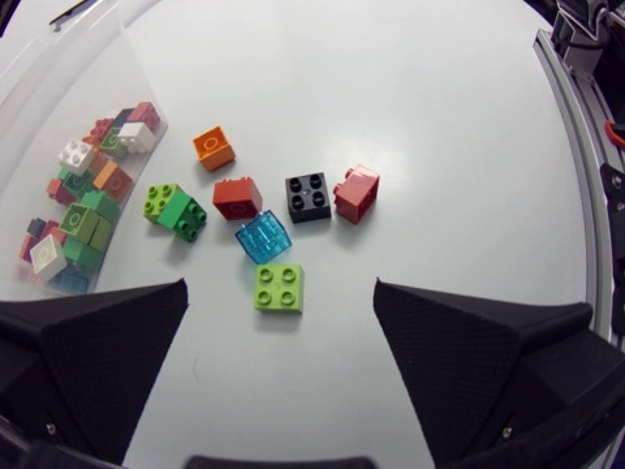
The breadth of the green brick at (279,291) is about 3.2 cm.
A straight line from the green brick at (279,291) to the lime brick at (78,223) would be 19.0 cm long.
From the viewpoint of this photo, the lime brick at (78,223) is 22.5 cm away.
